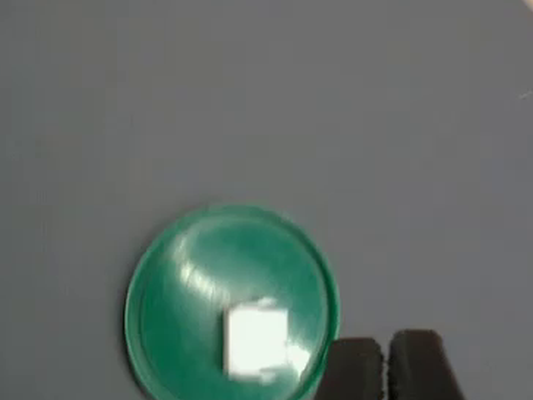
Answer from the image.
Input: What would you say the width of the small white boxy plastic terminal @ (256,326) is?
Output: 1 inch
Input: Tell me how far into the scene the round dark-green plastic lid sits, measured from the camera.
Output: 15 inches
